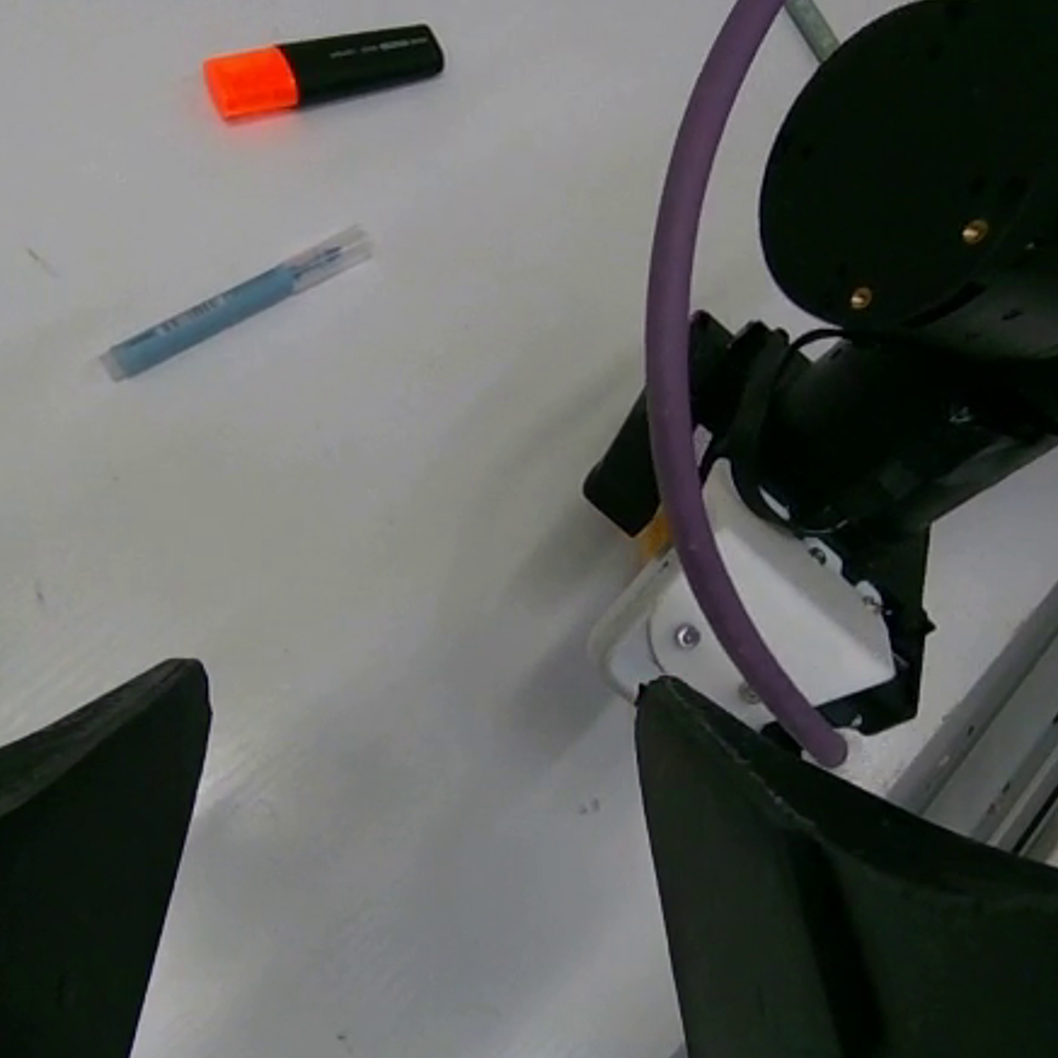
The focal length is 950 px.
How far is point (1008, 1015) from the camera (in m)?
0.053
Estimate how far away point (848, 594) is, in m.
0.238
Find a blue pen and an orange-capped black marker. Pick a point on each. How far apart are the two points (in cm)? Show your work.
Blue pen: pixel (236, 301), depth ≈ 37.0 cm
Orange-capped black marker: pixel (323, 69), depth ≈ 40.0 cm
Gap in the image plane ≈ 11.2 cm
Depth gap = 40.0 − 37.0 = 3.0 cm
Straight-line distance = √(gap in the image plane² + depth gap²) = √(11.2² + 3.0²) = 11.6 cm
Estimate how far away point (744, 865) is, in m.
0.093
